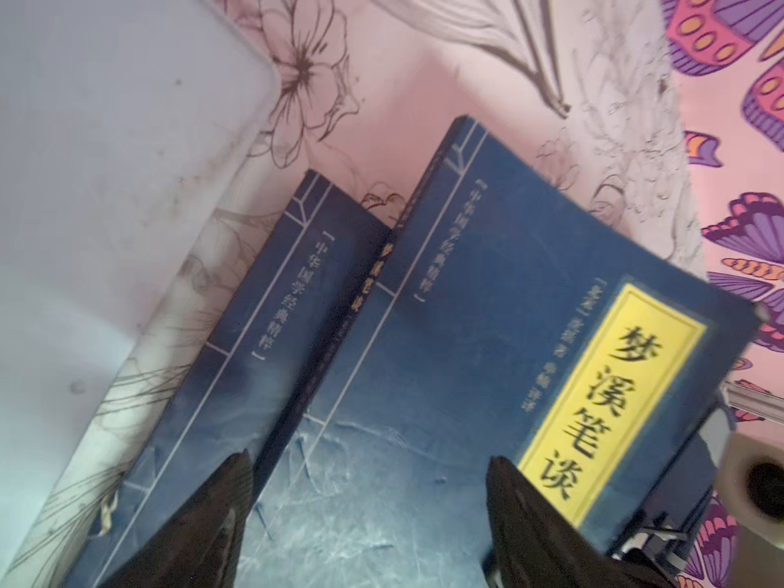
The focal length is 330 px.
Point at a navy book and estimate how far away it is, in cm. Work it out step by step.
Location: (289, 307)
Opposite edges: (186, 376), (273, 428)
Apparent span = √((273 - 186)² + (428 - 376)²) = 101 px
Real span ≈ 3.3 cm
Depth = focal length × real span / apparent span = 330 × 3.3 / 101 = 10.8 cm
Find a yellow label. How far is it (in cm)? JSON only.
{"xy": [645, 339], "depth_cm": 13.5}
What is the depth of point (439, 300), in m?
0.12
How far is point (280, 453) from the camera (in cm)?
10.9
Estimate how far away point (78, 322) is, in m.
0.08
